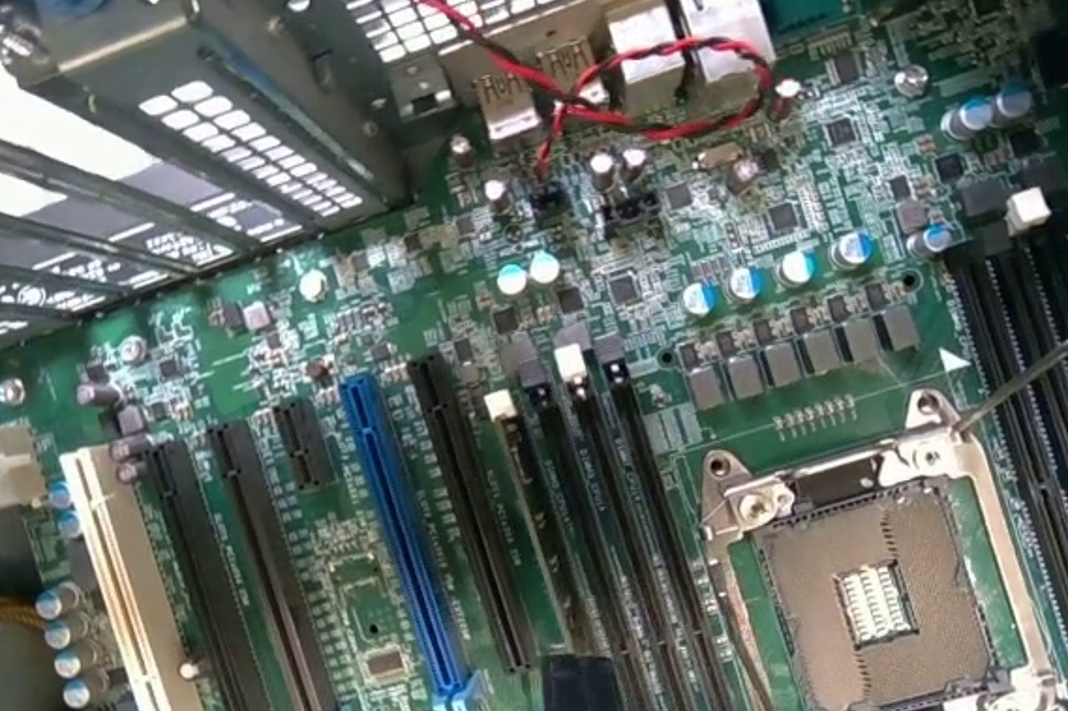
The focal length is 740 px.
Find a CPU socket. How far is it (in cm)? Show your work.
Location: (877, 588)
Edges: (738, 656), (1023, 574)
Apparent size = √((1023 - 738)² + (656 - 574)²) = 297 px
Real size ≈ 7.8 cm
Distance = focal length · real size / apparent size = 740 · 7.8 / 297 = 19.4 cm
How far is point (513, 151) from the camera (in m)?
0.204
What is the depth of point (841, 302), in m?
0.196
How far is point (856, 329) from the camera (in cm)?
19.1
